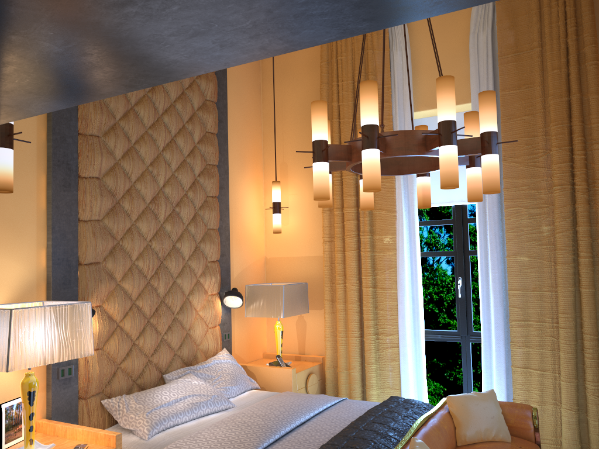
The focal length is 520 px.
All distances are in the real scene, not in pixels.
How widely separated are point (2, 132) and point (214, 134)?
2.52 metres

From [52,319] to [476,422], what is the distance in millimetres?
2671

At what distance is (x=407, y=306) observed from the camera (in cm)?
466

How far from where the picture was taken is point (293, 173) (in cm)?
545

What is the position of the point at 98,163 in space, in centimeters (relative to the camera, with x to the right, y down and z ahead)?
(-138, -49, 356)

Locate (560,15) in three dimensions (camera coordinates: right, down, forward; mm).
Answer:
(2066, -1745, 4112)

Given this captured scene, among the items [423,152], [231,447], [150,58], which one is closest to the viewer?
[150,58]

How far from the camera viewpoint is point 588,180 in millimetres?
4024

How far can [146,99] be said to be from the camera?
13.2 feet

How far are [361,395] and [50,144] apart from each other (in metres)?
3.33

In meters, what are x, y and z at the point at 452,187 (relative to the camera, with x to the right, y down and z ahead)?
(0.74, -0.23, 2.50)

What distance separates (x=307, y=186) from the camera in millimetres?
5358

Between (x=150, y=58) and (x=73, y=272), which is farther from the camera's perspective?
(x=73, y=272)

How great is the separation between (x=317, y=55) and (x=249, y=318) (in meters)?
2.79

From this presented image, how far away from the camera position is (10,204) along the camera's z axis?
122 inches

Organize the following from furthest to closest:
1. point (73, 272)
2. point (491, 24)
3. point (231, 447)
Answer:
point (491, 24) → point (73, 272) → point (231, 447)

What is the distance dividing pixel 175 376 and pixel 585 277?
3.24m

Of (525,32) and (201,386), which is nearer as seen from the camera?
(201,386)

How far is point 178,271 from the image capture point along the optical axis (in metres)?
4.24

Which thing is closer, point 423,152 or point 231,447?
point 423,152

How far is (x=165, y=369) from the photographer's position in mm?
4056

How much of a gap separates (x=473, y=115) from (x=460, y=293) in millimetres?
2160

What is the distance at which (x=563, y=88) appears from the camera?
13.4 feet
